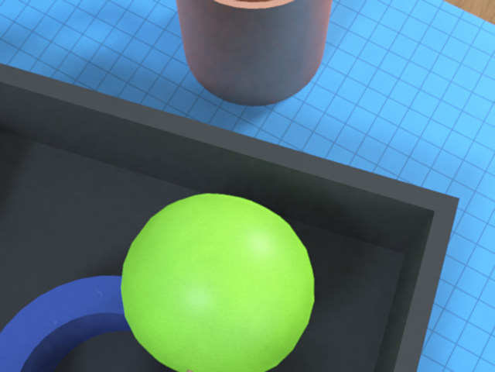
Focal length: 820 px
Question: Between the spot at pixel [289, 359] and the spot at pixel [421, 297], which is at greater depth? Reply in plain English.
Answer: Comparing the spot at pixel [289, 359] with the spot at pixel [421, 297], the object at greater depth is the spot at pixel [289, 359].

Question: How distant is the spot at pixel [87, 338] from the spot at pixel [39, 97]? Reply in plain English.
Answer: Measured in 3D, the distance from the spot at pixel [39, 97] to the spot at pixel [87, 338] is 11.8 centimetres.

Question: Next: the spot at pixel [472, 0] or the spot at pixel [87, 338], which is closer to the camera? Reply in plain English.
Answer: Of the two, the spot at pixel [472, 0] and the spot at pixel [87, 338], the one nearest the camera is the spot at pixel [87, 338].

